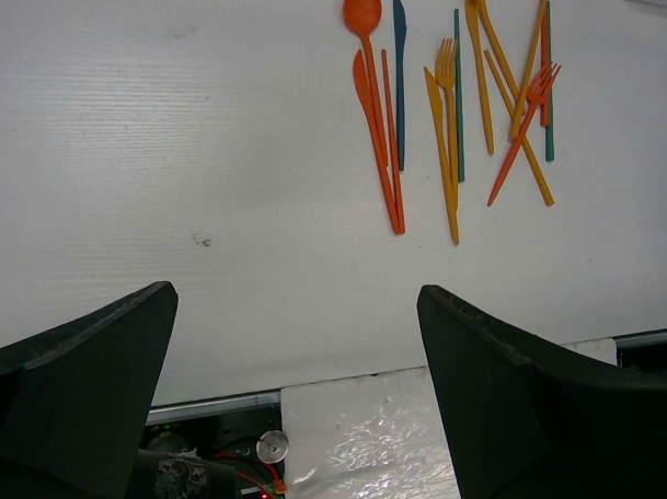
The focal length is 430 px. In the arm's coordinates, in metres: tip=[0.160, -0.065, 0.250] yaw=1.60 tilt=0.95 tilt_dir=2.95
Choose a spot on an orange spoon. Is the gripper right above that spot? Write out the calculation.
Orange spoon: at (361, 3)
Where the gripper would land: (227, 270)
Error right in the picture ≈ 0.124 m
Error up in the picture ≈ 0.257 m
Picture right, in the arm's axes = (cos(yaw), sin(yaw)) = (cos(1.60), sin(1.60)) = (-0.029, 1.000)
Picture up, in the arm's axes = (-sin(yaw), cos(yaw)) = (-1.000, -0.029)
Move = error right × picture right + error up × picture up = 0.124 × (-0.029, 1.000) + 0.257 × (-1.000, -0.029) = (-0.261, 0.117) m
Goal = tip + move = (0.160, -0.065) + (-0.261, 0.117) = (-0.101, 0.052) m
Distance to move = √((-0.261)² + 0.117²) = 0.286 m
Lined up (within 0.02 m)? 0.286 ≥ 0.02, so no
